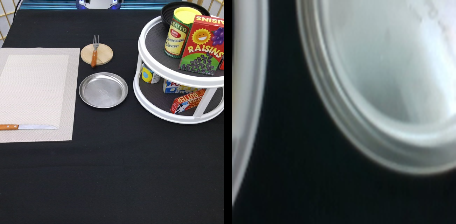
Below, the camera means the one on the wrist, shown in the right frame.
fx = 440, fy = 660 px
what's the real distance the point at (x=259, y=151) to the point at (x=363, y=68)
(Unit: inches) 3.2
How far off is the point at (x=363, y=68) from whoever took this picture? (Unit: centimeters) 29.9
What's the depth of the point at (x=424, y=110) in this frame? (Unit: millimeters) 299
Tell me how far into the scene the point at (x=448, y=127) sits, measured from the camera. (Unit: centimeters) 29.8
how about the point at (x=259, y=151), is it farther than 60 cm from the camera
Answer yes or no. no
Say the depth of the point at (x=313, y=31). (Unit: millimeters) 297
